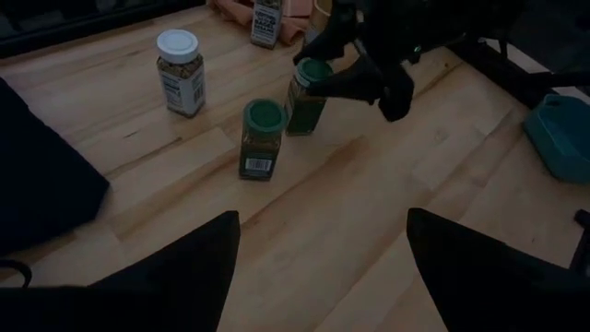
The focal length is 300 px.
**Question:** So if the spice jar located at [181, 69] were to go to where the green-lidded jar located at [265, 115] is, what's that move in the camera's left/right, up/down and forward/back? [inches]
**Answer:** 4.0in to the right, 2.4in down, 1.4in back

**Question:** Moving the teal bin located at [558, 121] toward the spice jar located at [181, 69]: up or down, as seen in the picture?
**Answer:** Up

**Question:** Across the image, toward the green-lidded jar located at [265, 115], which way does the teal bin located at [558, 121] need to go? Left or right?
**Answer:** Left

